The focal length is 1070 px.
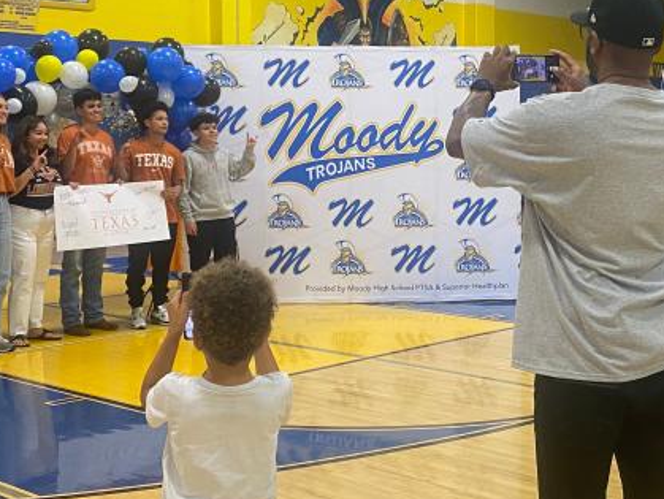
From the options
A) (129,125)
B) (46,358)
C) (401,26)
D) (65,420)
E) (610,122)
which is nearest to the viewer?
(610,122)

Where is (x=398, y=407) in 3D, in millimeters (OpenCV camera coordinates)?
(362, 843, 5799)

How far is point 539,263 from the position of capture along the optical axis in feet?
7.69

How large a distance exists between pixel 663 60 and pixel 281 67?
47.2 ft

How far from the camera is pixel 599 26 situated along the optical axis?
233 centimetres

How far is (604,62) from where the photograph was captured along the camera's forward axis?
2357 mm

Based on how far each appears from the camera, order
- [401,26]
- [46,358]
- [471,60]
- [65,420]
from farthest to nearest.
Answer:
[401,26], [471,60], [46,358], [65,420]

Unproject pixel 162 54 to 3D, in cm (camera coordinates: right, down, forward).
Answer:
(-129, -150, 828)

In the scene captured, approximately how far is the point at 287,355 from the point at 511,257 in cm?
282

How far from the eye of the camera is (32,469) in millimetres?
4858

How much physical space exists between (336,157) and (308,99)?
21.2 inches

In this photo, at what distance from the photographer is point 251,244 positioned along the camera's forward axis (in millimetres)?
9039

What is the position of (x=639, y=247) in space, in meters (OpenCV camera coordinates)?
(0.67, 0.00, 2.30)

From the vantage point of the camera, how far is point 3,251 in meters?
7.32

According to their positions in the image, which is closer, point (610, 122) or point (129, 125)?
point (610, 122)

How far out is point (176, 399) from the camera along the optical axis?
230 cm

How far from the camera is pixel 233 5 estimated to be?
13.5 metres

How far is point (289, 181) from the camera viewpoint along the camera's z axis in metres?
8.94

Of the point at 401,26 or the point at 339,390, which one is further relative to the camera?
the point at 401,26

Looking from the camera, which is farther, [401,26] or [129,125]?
[401,26]

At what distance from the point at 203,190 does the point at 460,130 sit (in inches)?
227

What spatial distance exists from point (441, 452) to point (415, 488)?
53 centimetres

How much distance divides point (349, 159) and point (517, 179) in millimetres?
6642
